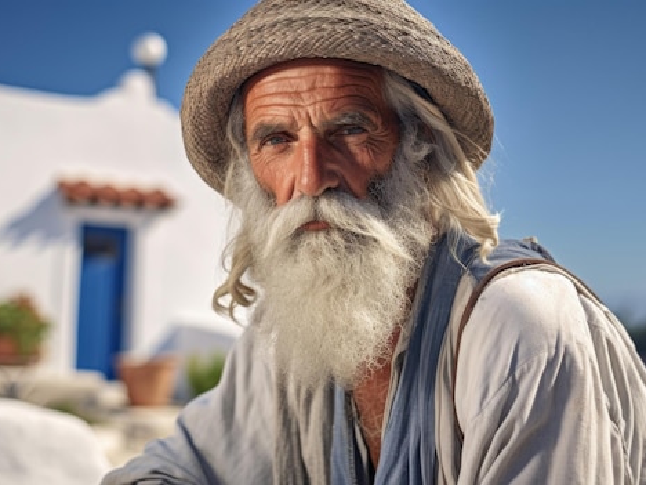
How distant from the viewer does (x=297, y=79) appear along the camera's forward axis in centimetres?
165

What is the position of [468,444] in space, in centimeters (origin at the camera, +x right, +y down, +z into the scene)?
(24, 33, 138)

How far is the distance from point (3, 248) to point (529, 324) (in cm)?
1046

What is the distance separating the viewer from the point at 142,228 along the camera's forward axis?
11667mm

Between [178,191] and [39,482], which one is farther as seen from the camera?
[178,191]

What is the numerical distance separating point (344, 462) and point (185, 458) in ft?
1.33

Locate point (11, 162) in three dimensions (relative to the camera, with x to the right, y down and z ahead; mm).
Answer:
(-4066, -1046, 10938)

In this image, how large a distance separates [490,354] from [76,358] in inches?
418

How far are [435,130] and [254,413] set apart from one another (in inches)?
30.9

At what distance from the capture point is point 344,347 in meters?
1.66

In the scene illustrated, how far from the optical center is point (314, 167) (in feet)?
5.29

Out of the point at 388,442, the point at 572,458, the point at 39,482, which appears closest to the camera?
the point at 572,458

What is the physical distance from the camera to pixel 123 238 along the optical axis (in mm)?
11694

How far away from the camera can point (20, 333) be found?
1010cm

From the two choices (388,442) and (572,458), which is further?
(388,442)

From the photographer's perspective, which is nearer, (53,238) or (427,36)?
(427,36)

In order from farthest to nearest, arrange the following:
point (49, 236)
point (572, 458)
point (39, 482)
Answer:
point (49, 236) → point (39, 482) → point (572, 458)

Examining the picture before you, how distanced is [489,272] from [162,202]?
33.9 ft

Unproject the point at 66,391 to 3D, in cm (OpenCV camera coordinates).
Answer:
(-287, 167, 938)

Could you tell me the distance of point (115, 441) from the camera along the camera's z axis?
7094mm

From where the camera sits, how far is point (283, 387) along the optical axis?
188cm

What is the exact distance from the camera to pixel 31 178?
36.2 feet

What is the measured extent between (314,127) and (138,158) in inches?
420
